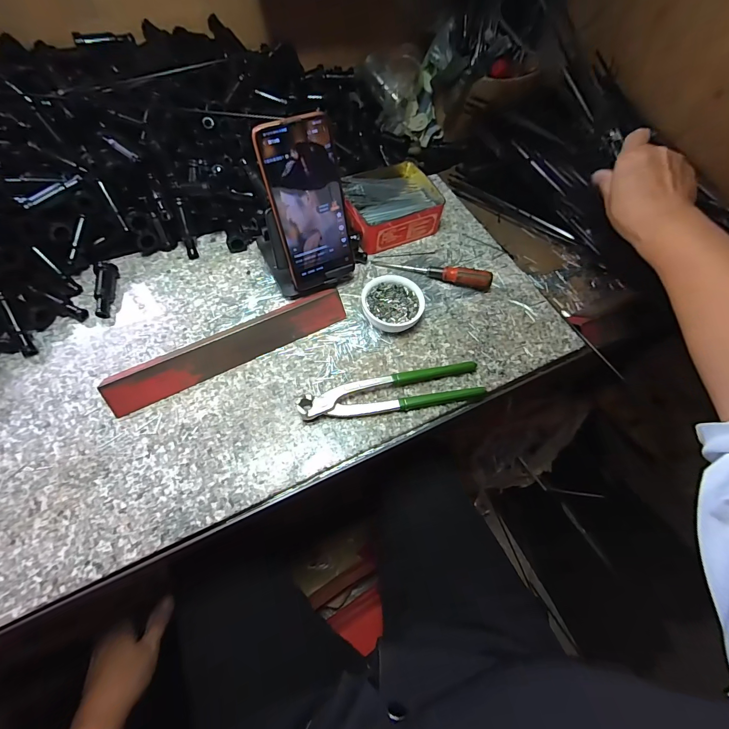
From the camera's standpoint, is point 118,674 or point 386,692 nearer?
point 386,692

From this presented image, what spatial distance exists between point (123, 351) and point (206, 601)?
337 mm

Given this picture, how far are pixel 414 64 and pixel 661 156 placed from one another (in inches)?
18.71

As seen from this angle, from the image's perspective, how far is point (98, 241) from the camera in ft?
1.53

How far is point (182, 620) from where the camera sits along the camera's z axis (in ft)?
1.50

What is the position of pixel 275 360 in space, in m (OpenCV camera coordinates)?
(-0.099, -0.004, 0.415)

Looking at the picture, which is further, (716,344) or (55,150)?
(55,150)

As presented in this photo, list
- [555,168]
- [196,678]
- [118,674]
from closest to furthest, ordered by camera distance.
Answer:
[118,674]
[196,678]
[555,168]

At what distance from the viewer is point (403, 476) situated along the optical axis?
0.51 meters

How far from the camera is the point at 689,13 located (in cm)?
50.5

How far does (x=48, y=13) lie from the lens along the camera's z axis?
444mm

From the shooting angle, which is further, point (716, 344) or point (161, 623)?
point (161, 623)

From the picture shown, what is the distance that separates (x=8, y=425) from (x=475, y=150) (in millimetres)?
728

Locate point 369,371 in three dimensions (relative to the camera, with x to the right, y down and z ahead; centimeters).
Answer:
(0.5, 0.8, 41.7)

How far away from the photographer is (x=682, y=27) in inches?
20.39

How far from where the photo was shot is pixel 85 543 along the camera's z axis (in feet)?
1.05

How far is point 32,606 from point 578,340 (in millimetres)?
597

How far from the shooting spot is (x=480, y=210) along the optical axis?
60.7 centimetres

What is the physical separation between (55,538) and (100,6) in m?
0.61

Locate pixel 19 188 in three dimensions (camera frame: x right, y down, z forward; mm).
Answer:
(-369, -188, 397)

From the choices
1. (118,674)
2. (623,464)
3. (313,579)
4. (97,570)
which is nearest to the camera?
(97,570)

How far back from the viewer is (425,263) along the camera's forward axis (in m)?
0.50

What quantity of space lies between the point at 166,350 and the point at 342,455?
9.00 inches
